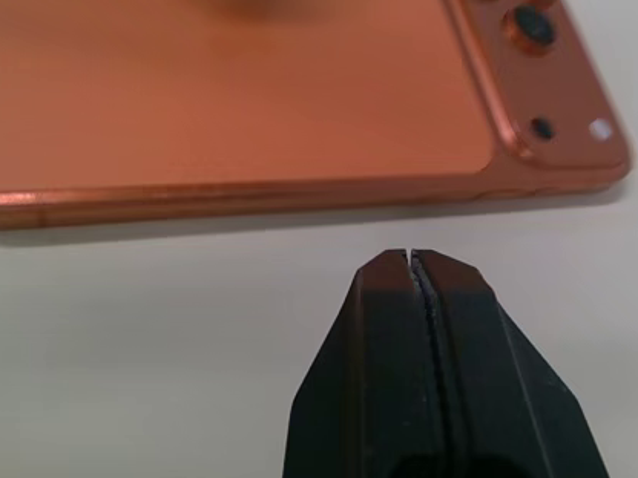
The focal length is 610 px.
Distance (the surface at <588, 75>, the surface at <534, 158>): 41 mm.
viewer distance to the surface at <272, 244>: 122 mm.
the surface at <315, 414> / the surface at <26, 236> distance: 71 mm.
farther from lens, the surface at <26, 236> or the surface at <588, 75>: The surface at <588, 75>.
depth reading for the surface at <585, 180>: 156 mm.
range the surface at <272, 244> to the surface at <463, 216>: 49 mm.
